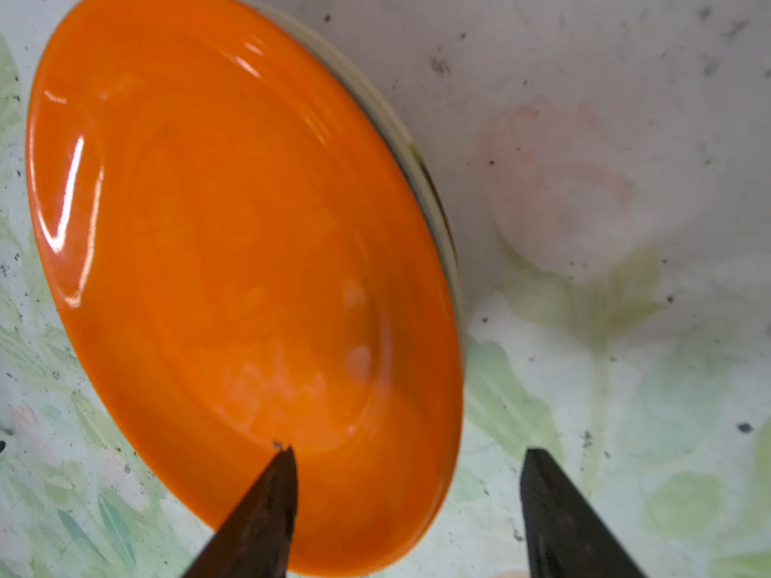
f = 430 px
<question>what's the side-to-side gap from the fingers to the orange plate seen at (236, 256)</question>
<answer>It comes to 5 centimetres left.</answer>
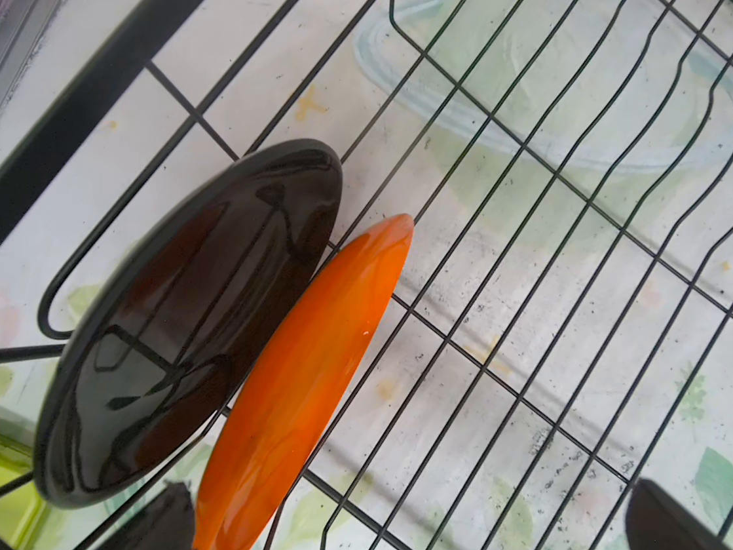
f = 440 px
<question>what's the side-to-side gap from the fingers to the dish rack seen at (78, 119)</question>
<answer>It comes to 9 centimetres left.</answer>
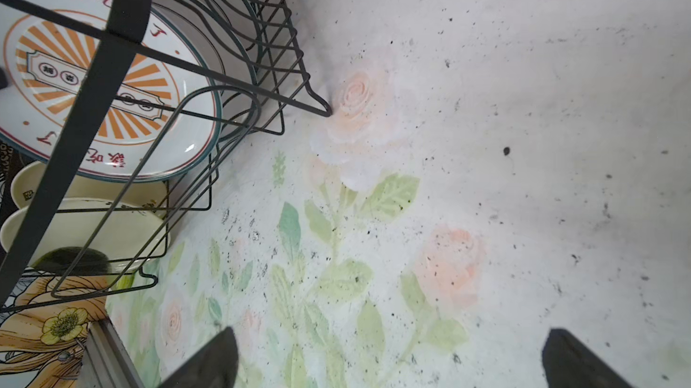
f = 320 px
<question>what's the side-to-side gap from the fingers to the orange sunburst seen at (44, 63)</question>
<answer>It comes to 27 centimetres left.</answer>
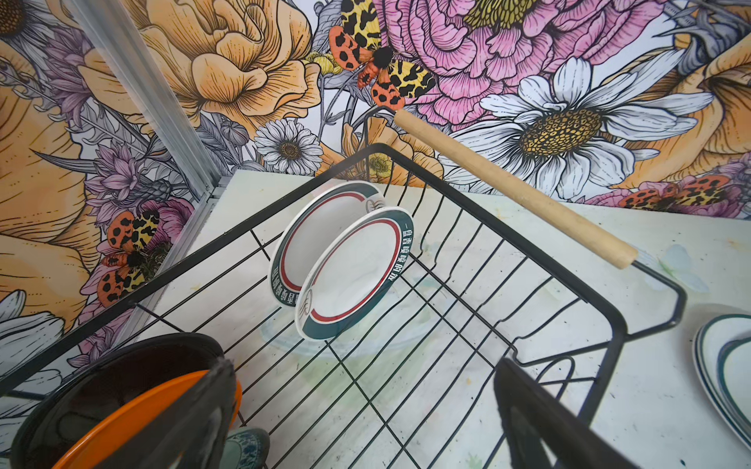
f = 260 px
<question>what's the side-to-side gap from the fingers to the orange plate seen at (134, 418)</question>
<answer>It comes to 17 centimetres left.</answer>
